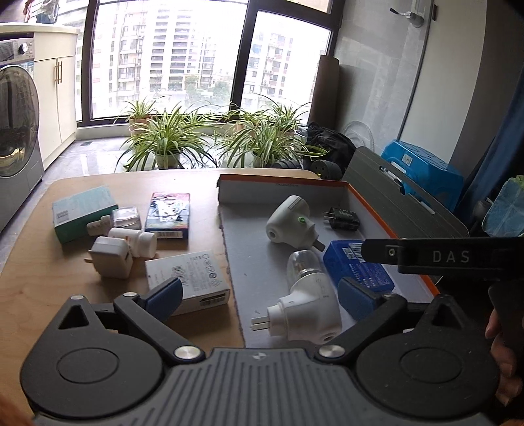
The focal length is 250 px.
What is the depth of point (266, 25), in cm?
137.7
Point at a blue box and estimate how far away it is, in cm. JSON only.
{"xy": [439, 178], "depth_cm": 65.0}
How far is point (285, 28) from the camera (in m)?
1.415
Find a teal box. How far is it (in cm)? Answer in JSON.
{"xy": [73, 212], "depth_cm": 25.6}
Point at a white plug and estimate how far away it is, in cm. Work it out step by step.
Pixel: (290, 225)
Opposite edges: (269, 238), (311, 221)
Apparent size = sqrt((311 - 269)^2 + (238 - 221)^2) = 45 px
Physical size ≈ 5.8 cm
Distance = focal length * physical size / apparent size = 250 * 5.8 / 45 = 32.2 cm
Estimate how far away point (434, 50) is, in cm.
76.4
